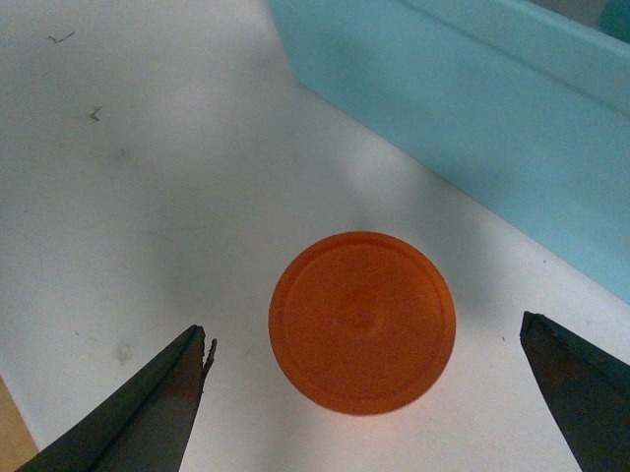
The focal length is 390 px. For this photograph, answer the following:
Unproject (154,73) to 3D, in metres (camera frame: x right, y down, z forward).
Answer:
(-0.105, -0.108, 0.252)

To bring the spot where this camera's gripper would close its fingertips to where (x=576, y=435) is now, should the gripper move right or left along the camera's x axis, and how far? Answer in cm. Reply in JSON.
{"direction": "right", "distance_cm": 4.8}

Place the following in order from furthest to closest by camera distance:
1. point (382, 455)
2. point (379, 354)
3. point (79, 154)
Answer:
point (79, 154) → point (382, 455) → point (379, 354)

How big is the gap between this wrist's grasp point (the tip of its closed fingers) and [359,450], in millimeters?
84

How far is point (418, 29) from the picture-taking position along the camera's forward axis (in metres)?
0.132

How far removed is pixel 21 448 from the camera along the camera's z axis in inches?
6.61

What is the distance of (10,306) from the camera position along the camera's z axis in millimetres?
197

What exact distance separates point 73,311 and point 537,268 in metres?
0.222

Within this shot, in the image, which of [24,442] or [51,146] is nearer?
[24,442]

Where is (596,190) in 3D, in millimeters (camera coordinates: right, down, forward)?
(95, -17, 131)

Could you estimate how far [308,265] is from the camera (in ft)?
0.329

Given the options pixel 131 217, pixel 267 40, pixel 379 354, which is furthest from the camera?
pixel 267 40

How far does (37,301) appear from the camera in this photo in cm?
19.7

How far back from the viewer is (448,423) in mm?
156

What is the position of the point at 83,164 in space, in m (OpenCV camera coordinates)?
(-0.137, -0.045, 0.228)

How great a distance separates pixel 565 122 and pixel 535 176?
0.032 metres

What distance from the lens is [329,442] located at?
15.9 cm

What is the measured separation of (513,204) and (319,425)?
0.127 m

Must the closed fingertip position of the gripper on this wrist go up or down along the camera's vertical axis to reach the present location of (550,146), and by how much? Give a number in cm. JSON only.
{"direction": "up", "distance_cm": 5.4}

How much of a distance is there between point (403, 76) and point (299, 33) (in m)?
0.063

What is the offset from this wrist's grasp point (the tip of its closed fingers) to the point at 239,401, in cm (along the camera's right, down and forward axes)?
(-4.1, 4.7, 6.8)

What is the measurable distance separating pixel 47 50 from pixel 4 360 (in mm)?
214

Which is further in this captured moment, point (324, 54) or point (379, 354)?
point (324, 54)

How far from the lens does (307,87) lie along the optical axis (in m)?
0.235

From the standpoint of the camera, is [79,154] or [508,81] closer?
[508,81]

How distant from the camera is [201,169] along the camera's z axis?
0.716ft

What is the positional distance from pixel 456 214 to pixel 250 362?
12.0 cm
